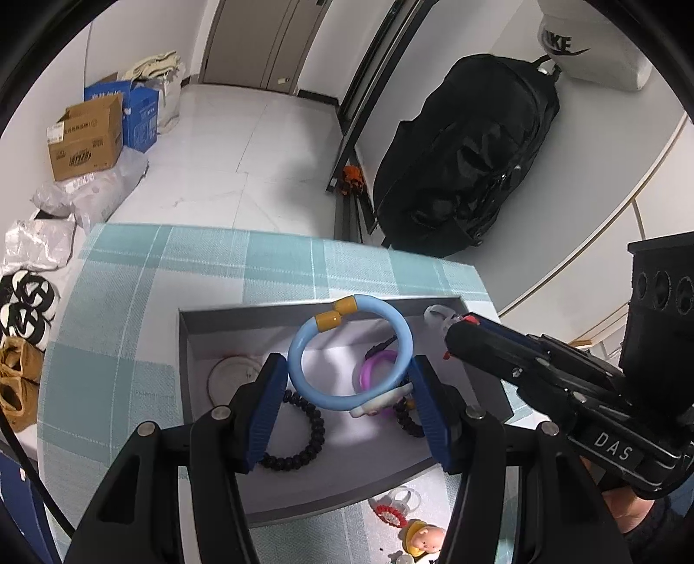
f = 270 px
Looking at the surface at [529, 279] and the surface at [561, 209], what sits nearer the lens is the surface at [561, 209].
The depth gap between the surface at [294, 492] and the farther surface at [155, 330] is 2.3 cm.
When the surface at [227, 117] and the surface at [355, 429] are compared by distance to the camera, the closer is the surface at [355, 429].
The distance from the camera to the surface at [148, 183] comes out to 72.1 cm.
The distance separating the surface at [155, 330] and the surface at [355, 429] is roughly 15.0 cm.
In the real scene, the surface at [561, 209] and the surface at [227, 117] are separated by 160.4 cm, point to point.
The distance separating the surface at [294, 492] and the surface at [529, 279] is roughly 44.2 cm.
